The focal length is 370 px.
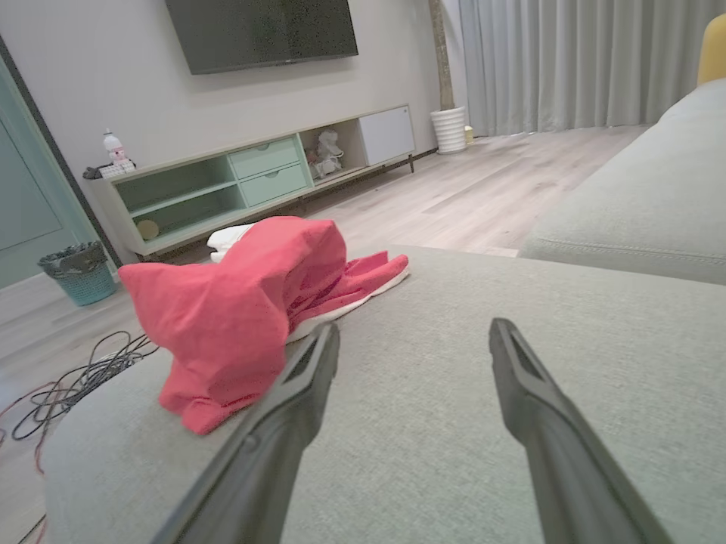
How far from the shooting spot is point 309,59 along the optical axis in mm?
2597

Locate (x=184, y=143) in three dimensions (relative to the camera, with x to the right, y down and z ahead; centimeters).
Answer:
(-98.2, -71.0, 224.2)

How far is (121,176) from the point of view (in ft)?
5.724

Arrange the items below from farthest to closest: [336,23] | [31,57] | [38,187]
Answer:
[336,23]
[38,187]
[31,57]

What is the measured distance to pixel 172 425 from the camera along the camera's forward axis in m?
0.313

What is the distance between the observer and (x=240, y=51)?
2.297 m

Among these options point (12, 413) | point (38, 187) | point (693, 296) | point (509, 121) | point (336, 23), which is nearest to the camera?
point (693, 296)

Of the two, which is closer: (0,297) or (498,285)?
(498,285)

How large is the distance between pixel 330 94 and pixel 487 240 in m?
1.946

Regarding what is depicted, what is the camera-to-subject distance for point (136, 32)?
2.022 metres

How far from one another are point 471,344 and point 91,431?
345 mm

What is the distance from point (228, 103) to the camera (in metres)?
2.373

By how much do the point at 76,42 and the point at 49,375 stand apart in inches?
59.82

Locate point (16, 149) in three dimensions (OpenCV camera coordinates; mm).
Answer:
(-1777, -629, 2104)

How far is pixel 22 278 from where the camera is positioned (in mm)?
2322

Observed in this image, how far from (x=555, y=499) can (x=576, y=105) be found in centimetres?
399.1

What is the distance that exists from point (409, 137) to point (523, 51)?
1.583m

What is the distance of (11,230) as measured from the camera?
2.204 m

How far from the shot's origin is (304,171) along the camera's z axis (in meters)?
2.385

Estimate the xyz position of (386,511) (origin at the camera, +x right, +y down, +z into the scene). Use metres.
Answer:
(0.011, 0.125, 0.184)

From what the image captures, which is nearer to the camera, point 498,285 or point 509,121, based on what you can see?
point 498,285

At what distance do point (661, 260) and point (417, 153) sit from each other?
3282 millimetres

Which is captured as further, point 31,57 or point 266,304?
point 31,57
